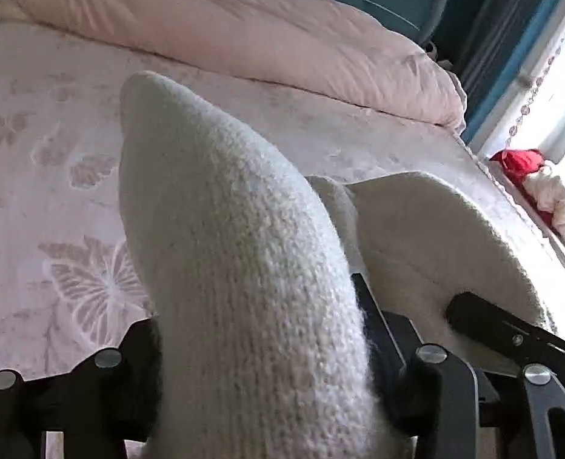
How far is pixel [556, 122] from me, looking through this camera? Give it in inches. 81.2 in.
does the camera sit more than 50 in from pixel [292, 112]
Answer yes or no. No.
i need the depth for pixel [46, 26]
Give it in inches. 26.5 in.
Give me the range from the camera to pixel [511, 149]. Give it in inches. 80.6 in.
